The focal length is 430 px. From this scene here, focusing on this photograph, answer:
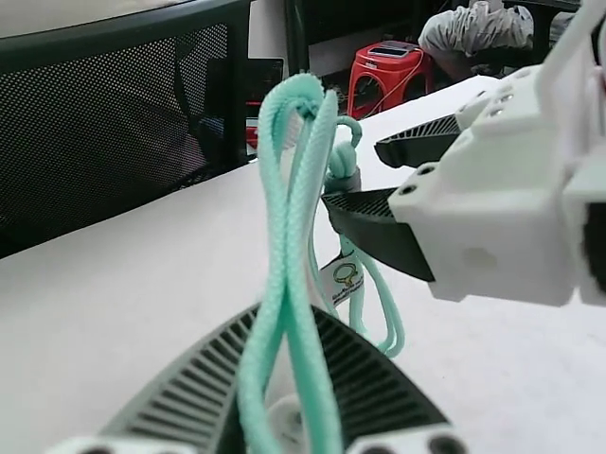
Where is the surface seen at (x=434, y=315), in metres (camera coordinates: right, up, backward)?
(0.101, -0.069, -0.333)

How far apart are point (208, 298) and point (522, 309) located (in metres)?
0.253

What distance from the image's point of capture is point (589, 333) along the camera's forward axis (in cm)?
31.6

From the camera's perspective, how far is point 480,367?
0.299m

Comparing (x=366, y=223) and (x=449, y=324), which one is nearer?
(x=366, y=223)

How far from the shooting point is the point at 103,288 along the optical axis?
380mm

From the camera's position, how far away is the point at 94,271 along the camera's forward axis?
0.397 meters

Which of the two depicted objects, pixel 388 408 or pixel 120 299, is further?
pixel 120 299

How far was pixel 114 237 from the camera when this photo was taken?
43.0 cm

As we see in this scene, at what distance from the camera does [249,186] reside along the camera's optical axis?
47.7 centimetres

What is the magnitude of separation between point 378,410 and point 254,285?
0.287m

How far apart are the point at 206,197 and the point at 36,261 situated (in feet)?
0.571

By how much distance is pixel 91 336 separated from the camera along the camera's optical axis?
1.122ft

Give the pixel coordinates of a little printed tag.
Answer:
(347, 278)

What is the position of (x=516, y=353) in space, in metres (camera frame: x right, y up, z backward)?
(0.152, -0.091, -0.308)

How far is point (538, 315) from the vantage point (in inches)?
13.03

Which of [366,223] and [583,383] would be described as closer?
[366,223]
